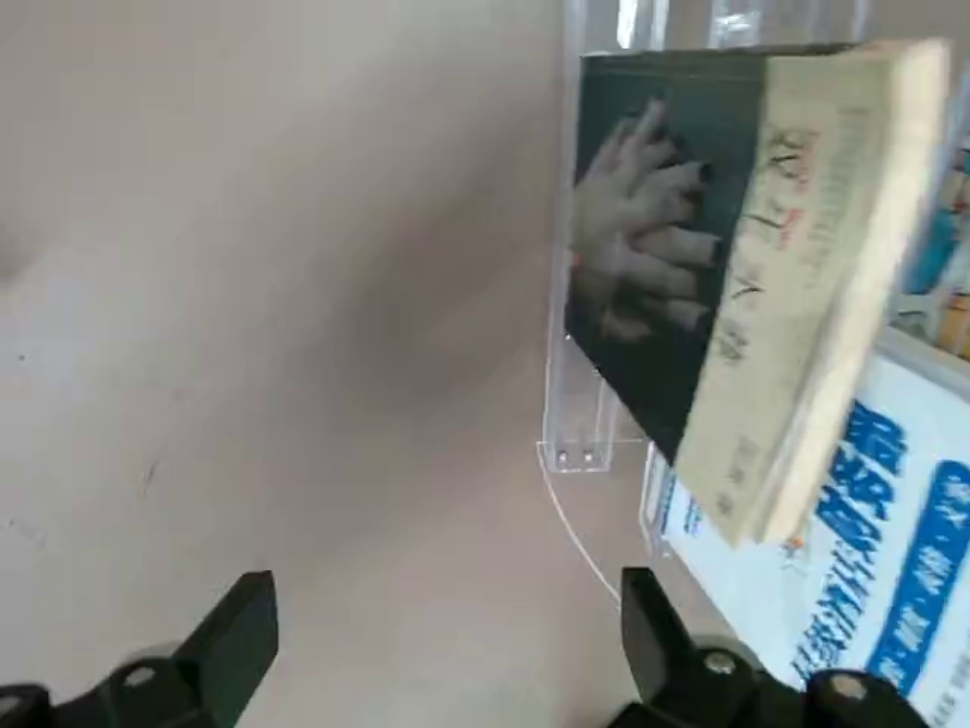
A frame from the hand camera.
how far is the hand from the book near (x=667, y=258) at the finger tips Approximately 0.168 metres.
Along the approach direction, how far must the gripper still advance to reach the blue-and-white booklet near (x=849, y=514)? Close to 0.058 metres.
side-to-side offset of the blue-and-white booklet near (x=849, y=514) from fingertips It comes to 0.141 metres to the right.
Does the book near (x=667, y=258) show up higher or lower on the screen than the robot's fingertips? The book near (x=667, y=258) is higher in the picture.
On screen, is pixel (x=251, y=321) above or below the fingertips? In the image, pixel (x=251, y=321) is above the fingertips.
